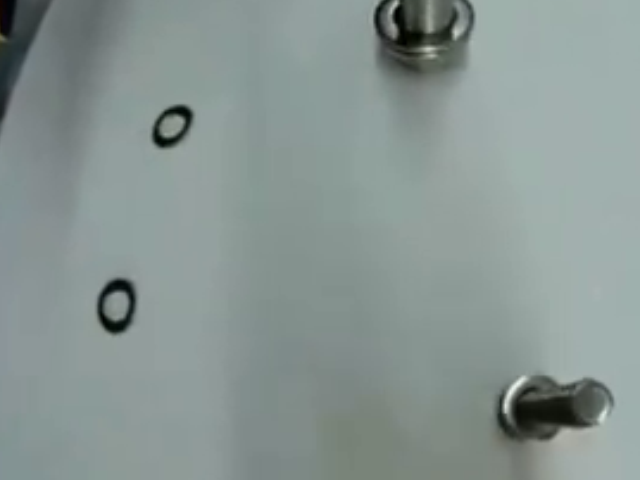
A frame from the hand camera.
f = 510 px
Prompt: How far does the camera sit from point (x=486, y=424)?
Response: 13.6cm

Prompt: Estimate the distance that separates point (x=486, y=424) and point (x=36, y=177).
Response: 21.3cm

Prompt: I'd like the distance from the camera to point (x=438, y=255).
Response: 15.6cm

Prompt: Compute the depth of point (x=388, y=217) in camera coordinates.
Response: 16.4cm

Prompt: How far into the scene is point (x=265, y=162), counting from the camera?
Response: 18.0cm

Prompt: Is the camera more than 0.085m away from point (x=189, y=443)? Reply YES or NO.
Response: YES

